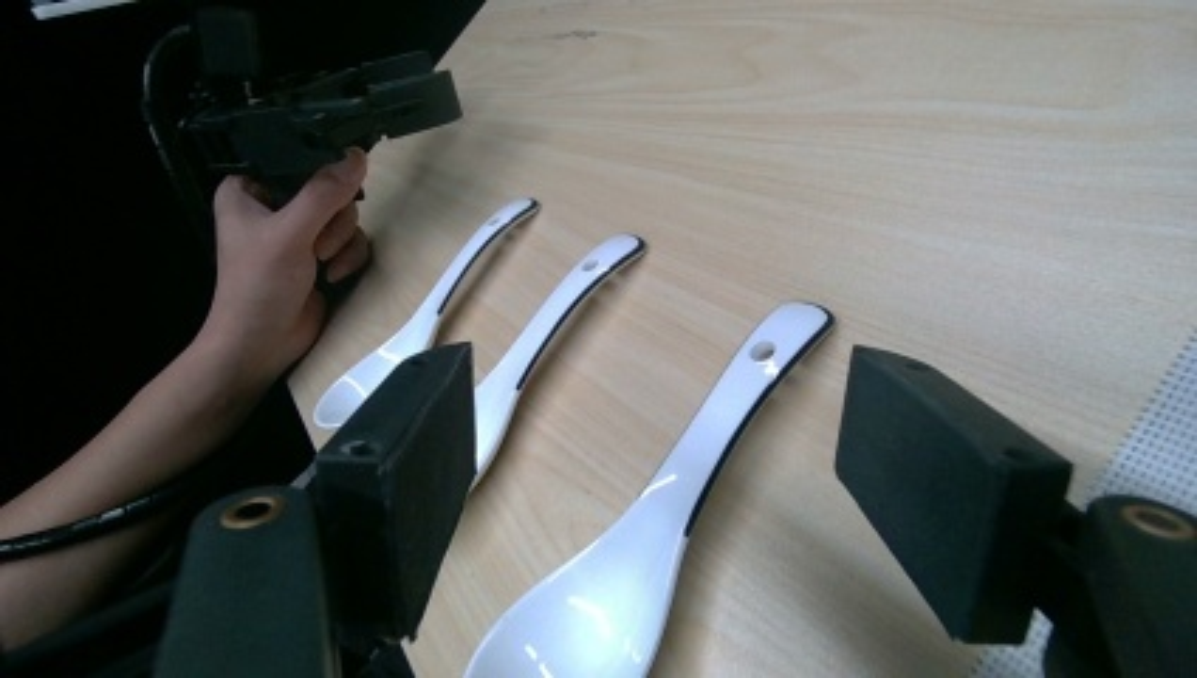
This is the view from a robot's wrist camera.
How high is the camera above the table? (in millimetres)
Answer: 138
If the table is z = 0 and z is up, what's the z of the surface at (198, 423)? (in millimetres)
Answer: 29
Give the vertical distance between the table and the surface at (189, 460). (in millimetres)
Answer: 20
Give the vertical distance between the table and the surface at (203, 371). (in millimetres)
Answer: 42
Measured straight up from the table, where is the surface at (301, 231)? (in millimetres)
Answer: 50
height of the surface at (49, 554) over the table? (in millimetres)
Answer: 48
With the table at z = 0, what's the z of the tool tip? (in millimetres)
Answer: 57
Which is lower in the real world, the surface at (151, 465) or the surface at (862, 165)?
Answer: surface at (862, 165)
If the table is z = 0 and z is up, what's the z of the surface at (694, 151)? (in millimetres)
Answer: 0
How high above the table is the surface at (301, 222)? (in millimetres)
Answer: 53
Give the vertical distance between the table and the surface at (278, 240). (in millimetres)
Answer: 55
